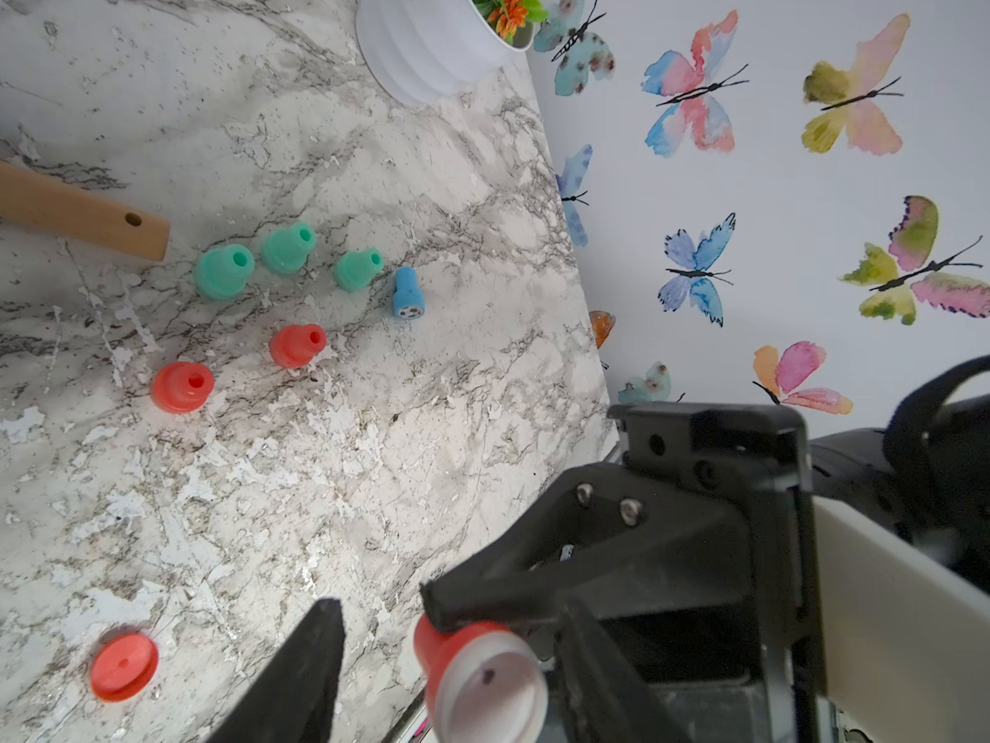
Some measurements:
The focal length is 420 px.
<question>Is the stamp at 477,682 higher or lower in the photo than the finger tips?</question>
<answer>The stamp at 477,682 is lower in the photo.</answer>
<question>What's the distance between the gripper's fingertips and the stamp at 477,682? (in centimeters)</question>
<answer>1.4 cm in a straight line.</answer>
